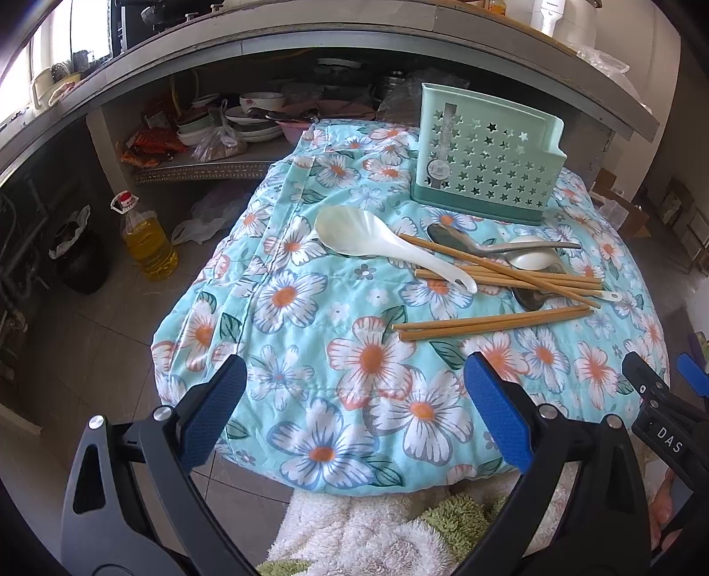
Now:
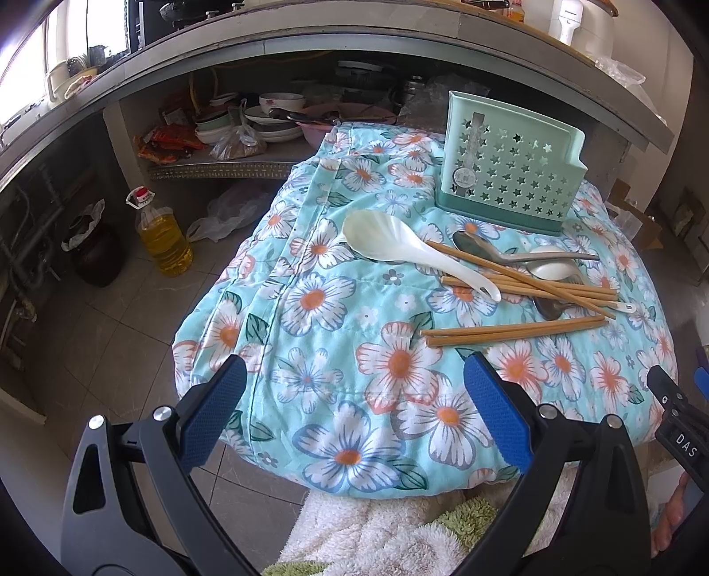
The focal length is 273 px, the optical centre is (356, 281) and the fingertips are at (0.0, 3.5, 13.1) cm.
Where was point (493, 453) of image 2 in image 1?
[471, 449]
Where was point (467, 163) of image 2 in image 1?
[441, 154]
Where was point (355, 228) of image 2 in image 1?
[327, 224]
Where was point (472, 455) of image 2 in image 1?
[449, 450]
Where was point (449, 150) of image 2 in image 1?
[423, 142]
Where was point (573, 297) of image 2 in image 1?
[554, 287]
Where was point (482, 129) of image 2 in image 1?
[455, 119]
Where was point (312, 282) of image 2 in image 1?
[284, 280]
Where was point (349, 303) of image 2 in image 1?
[320, 299]
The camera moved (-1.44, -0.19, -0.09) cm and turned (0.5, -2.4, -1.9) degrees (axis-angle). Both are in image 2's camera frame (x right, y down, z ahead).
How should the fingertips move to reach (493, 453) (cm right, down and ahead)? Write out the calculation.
Match in image 1: (471, 449)
Lens distortion: too large to triangulate
Depth ≈ 14.1 cm
Right of the camera ≈ 9.4 cm
Down from the camera ≈ 11.7 cm
Offset = (right, down, depth) − fingertips = (9.4, 11.7, 14.1) − (0.0, 3.5, 13.1) = (9.4, 8.2, 1.0) cm
Between the fingers? no
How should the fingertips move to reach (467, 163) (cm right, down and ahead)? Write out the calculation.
Match in image 1: (441, 154)
Lens distortion: too large to triangulate
Depth ≈ 26.0 cm
Right of the camera ≈ 12.2 cm
Down from the camera ≈ -12.9 cm
Offset = (right, down, depth) − fingertips = (12.2, -12.9, 26.0) − (0.0, 3.5, 13.1) = (12.2, -16.4, 12.9) cm
Between the fingers? no
